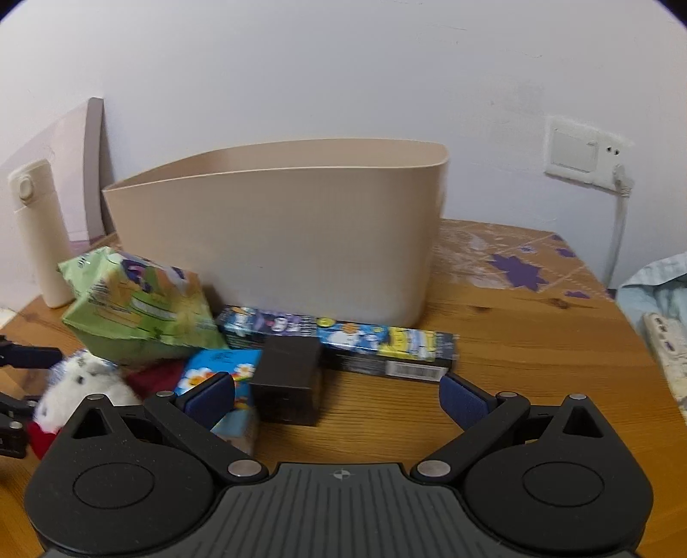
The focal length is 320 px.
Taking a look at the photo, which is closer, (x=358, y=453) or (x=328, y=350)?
(x=358, y=453)

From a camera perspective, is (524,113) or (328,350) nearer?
(328,350)

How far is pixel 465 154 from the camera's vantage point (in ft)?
1.282

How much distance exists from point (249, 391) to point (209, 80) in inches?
19.41

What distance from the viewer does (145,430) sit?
0.076m

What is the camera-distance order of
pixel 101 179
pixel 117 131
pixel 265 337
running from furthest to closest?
pixel 101 179 > pixel 117 131 > pixel 265 337

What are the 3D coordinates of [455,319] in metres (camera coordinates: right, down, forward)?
(0.086, 0.014, 0.239)

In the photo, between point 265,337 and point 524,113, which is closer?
point 265,337

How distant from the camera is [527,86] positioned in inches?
12.29

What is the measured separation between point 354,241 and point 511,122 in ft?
1.176

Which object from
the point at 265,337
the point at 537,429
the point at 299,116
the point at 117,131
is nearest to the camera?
the point at 537,429

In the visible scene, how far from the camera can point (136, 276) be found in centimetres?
16.2

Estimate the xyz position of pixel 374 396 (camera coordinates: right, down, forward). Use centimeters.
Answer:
(1.7, 5.5, 18.0)

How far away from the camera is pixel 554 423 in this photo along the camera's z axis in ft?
0.220

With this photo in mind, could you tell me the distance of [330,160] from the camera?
0.339m

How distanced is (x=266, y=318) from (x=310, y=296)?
0.114 ft

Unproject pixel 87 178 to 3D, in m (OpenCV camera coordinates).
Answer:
(-0.502, -0.241, 0.439)

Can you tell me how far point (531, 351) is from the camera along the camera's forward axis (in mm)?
203

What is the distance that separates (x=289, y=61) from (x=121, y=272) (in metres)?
0.392

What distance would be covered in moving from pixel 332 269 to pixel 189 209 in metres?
0.101

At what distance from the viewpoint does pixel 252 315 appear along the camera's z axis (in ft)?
0.697

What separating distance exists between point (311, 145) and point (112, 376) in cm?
30.9

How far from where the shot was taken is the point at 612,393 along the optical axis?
0.515ft
